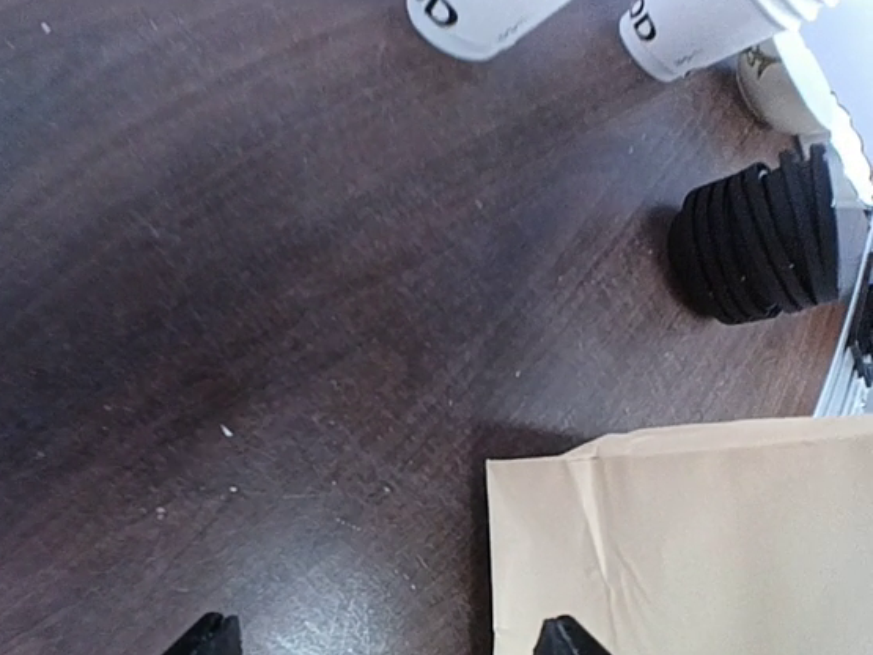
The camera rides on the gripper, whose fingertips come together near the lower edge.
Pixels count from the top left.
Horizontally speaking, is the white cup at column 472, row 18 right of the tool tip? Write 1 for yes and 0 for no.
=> 1
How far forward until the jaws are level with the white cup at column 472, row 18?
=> 7.8 inches.
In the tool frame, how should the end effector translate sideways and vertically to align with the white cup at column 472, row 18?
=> Right 1.5 inches and up 6.0 inches.
